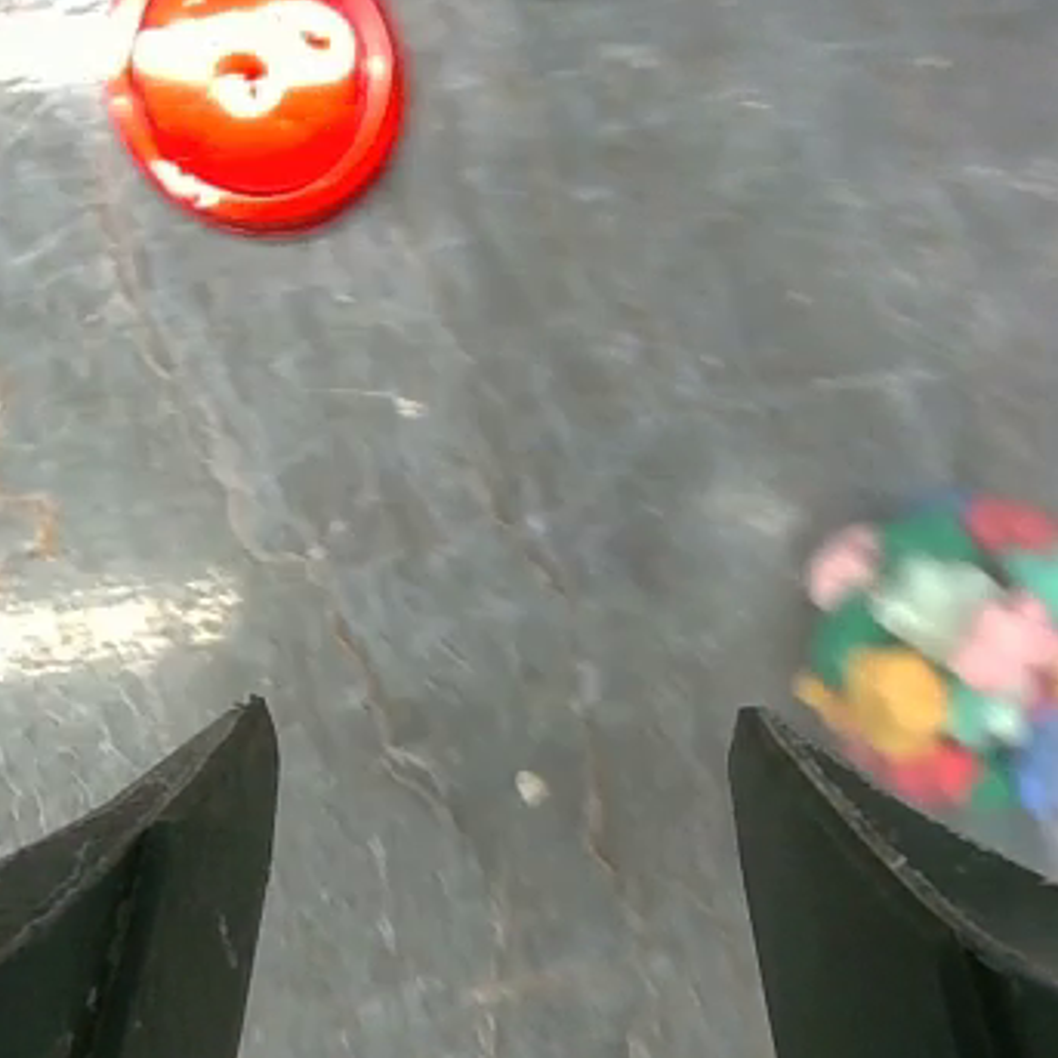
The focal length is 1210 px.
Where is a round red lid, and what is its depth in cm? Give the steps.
Location: (257, 94)
Edges: (115, 74), (399, 74)
Size in the image = 399 − 115 = 284 px
Real size ≈ 6.0 cm
Distance = focal length × real size ÷ size in the image = 1210 × 6.0 ÷ 284 = 25.6 cm
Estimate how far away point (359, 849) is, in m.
0.297
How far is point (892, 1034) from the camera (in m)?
0.089
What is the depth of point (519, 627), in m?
0.293
